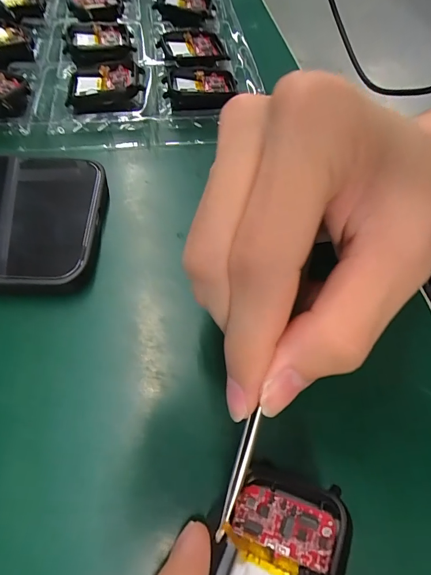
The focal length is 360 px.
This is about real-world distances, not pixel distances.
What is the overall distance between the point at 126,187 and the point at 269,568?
207 millimetres

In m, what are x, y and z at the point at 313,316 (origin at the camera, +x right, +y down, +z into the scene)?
(0.029, 0.008, 0.108)

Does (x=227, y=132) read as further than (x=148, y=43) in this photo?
No

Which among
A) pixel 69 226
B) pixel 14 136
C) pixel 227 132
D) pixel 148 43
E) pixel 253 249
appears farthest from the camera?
pixel 69 226

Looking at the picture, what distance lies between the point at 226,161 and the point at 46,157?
14.3cm

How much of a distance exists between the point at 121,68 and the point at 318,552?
26.6cm

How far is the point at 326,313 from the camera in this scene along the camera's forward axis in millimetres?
107

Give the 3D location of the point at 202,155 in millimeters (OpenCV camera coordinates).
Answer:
(-8, -81, 222)

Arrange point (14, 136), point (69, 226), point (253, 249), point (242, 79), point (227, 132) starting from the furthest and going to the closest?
1. point (69, 226)
2. point (242, 79)
3. point (14, 136)
4. point (227, 132)
5. point (253, 249)

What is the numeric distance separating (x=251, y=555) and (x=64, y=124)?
0.235 metres

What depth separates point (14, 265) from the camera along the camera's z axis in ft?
1.879

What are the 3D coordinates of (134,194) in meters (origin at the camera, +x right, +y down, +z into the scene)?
(-0.053, -0.061, 0.237)

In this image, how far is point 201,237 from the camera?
4.35 inches

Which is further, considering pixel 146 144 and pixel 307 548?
pixel 146 144

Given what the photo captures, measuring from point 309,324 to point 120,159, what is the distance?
0.545ft

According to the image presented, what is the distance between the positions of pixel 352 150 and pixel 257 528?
0.118m

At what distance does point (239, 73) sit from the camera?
246 mm

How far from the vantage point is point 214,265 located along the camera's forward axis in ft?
0.355

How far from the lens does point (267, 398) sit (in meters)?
0.109

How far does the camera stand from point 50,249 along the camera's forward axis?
1.910 ft

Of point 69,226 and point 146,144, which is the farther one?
point 69,226

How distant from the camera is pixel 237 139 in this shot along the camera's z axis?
11.5cm

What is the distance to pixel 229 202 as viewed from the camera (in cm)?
11.0
